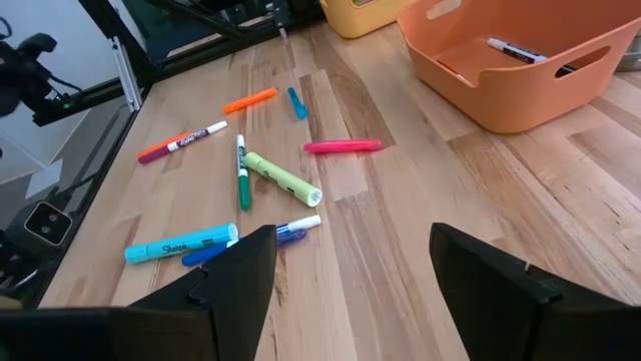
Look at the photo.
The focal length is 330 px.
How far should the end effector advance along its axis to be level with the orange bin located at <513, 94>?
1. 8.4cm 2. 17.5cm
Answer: 2. 17.5cm
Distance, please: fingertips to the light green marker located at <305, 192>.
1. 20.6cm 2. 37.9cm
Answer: 1. 20.6cm
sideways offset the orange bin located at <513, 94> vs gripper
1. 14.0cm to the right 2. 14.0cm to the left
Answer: 1. 14.0cm to the right
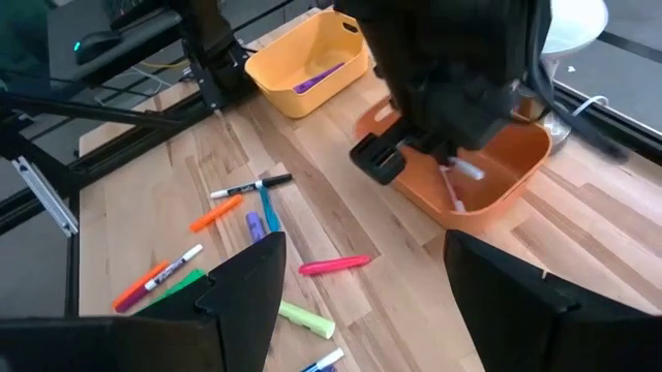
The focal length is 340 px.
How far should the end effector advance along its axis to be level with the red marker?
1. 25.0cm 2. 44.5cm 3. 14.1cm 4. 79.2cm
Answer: 1. 25.0cm
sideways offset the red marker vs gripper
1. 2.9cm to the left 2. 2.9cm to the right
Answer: 1. 2.9cm to the left
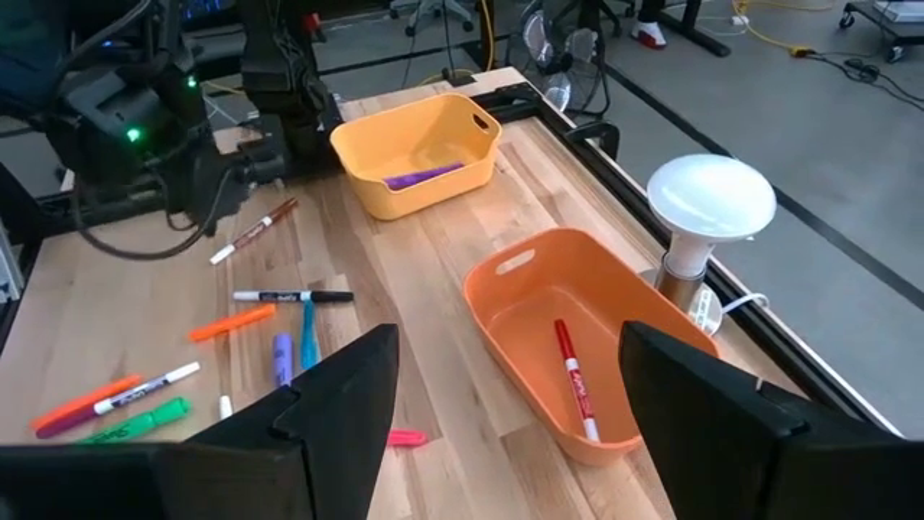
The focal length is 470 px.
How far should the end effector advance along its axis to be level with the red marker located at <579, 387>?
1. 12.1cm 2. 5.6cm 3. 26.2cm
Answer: 3. 26.2cm
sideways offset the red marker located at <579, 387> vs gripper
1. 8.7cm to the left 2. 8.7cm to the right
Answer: 2. 8.7cm to the right
